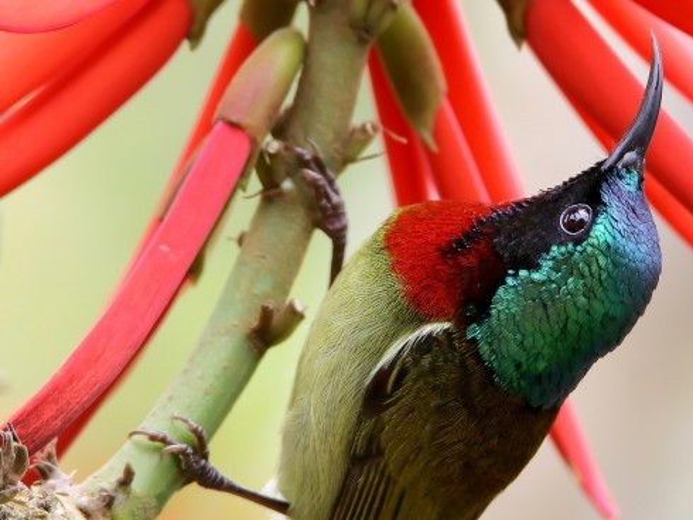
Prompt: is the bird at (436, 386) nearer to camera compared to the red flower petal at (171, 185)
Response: no

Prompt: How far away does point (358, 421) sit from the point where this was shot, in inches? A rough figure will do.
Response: around 10 in

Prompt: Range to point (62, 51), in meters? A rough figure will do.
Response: around 0.19 m

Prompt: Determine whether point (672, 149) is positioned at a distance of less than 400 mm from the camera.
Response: yes

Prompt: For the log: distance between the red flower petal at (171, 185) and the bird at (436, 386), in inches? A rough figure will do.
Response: around 2 in

